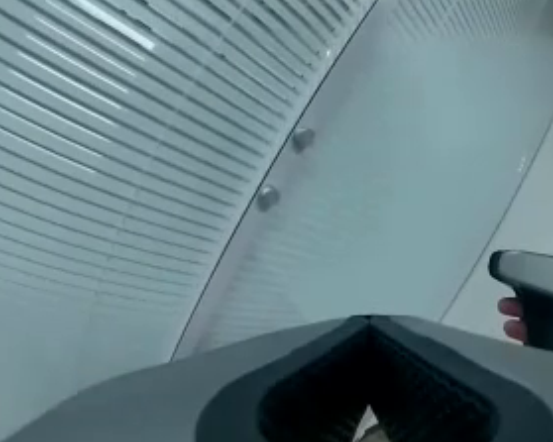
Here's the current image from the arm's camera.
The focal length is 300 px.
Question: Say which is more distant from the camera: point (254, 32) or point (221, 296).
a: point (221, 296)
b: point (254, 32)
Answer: a

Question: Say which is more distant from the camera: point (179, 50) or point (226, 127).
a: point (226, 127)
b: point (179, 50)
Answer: a

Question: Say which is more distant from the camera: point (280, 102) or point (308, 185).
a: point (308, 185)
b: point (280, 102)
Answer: a

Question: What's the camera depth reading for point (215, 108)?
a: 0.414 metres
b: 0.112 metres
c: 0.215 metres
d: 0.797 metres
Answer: a

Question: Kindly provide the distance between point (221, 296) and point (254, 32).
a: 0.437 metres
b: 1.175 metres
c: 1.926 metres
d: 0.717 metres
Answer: a

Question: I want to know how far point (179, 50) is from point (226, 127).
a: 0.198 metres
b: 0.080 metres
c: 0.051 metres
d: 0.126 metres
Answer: d

